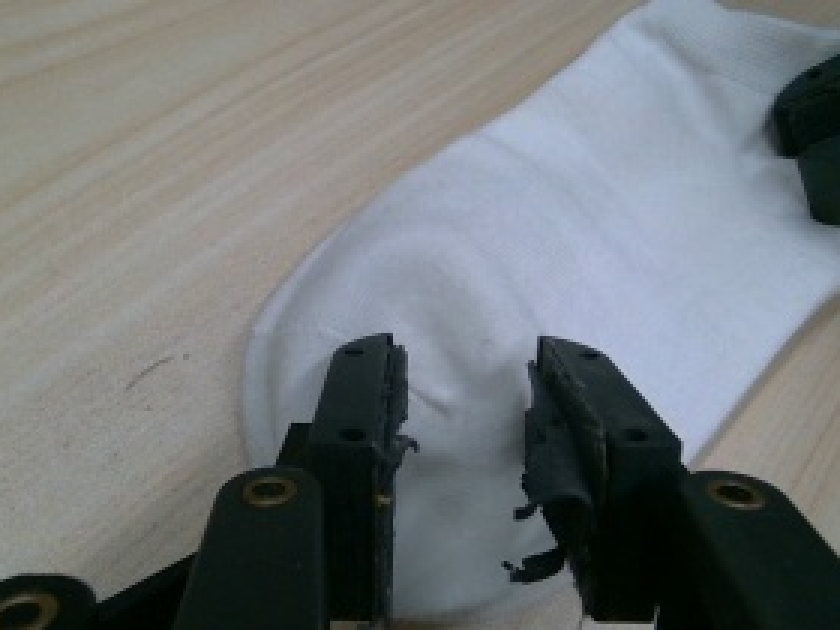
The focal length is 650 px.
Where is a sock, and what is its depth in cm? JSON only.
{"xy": [604, 226], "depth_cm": 14.1}
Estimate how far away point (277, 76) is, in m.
0.151
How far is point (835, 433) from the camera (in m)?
0.141
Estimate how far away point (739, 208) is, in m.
0.158
